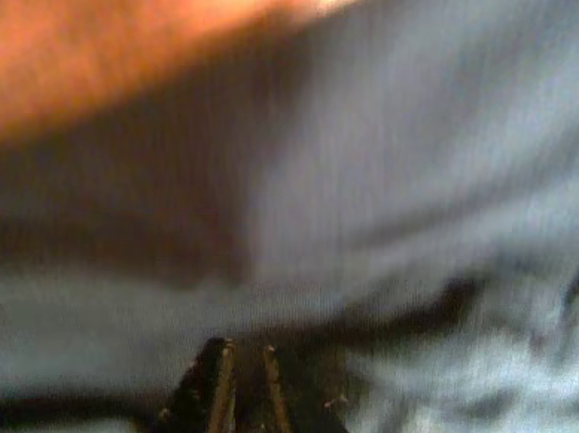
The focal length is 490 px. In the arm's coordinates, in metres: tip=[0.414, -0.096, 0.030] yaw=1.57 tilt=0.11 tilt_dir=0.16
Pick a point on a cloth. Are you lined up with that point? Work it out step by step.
Cloth: pixel (469, 140)
Where the gripper would land: (246, 271)
Error right in the picture: about 0.047 m
Error up in the picture: about 0.034 m
Picture right, in the arm's axes = (cos(yaw), sin(yaw)) = (cos(1.57), sin(1.57)) = (0.001, 1.000)
Picture up, in the arm's axes = (-sin(yaw), cos(yaw)) = (-1.000, 0.001)
Move = error right * picture right + error up * picture up = 0.047 * (0.001, 1.000) + 0.034 * (-1.000, 0.001) = (-0.034, 0.047) m
Goal = tip + move = (0.414, -0.096) + (-0.034, 0.047) = (0.380, -0.049) m
Distance to move = sqrt((-0.034)^2 + 0.047^2) = 0.058 m
Lined up (within 0.02 m)? 0.058 >= 0.02, so no
